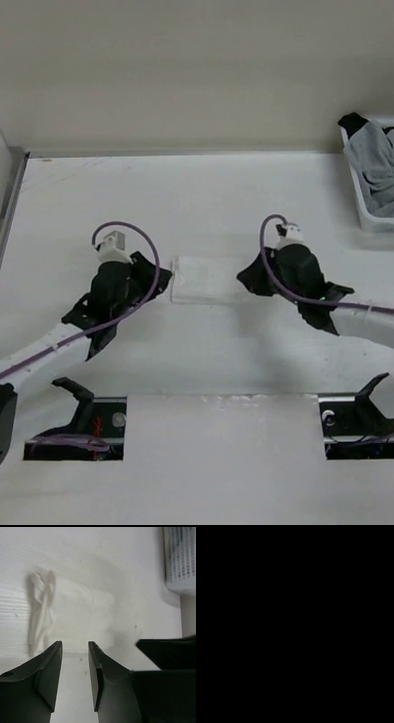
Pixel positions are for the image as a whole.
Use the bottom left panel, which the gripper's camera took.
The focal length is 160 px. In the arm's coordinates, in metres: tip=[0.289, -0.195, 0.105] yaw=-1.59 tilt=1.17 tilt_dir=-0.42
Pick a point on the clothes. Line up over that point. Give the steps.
Clothes: at (74, 619)
Spot straight below the gripper: (30, 645)
Offset right in the picture ~ 0.076 m
Offset up in the picture ~ 0.045 m
Picture right, in the arm's axes = (cos(yaw), sin(yaw)) = (cos(-1.59), sin(-1.59)) = (-0.019, -1.000)
Picture up, in the arm's axes = (-sin(yaw), cos(yaw)) = (1.000, -0.019)
Move = offset right * picture right + offset up * picture up = 0.076 * (-0.019, -1.000) + 0.045 * (1.000, -0.019) = (0.044, -0.077) m
Goal = tip + move = (0.289, -0.195) + (0.044, -0.077) = (0.333, -0.272) m
Distance to move = sqrt(0.044**2 + (-0.077)**2) = 0.089 m
Lined up to begin with (within 0.02 m)? 0.089 >= 0.02, so no
